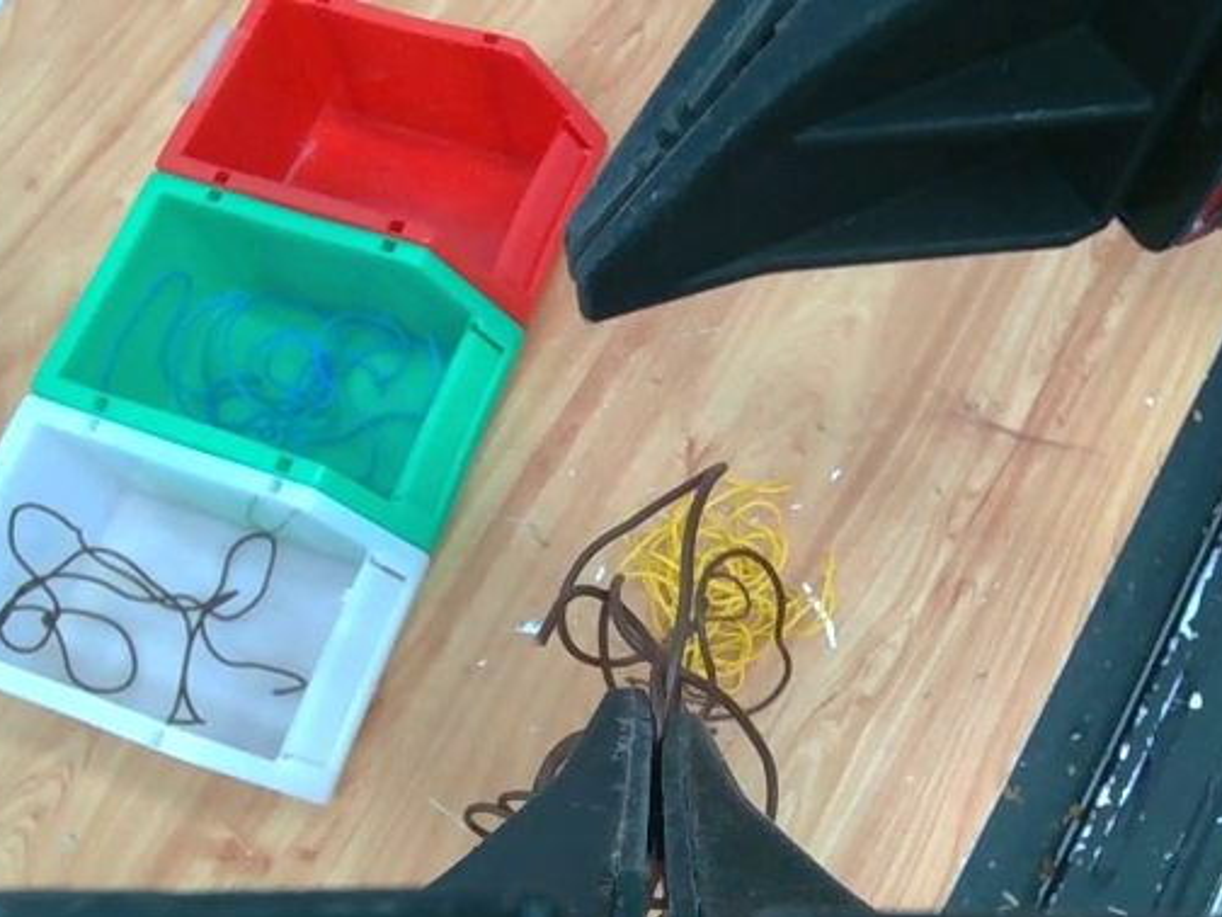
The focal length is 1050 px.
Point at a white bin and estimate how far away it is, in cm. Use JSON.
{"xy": [355, 658], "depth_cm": 45.7}
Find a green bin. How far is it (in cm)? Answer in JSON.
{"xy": [449, 450], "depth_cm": 48.8}
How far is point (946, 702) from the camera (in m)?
0.486
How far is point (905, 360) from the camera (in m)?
0.534
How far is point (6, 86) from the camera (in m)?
0.595
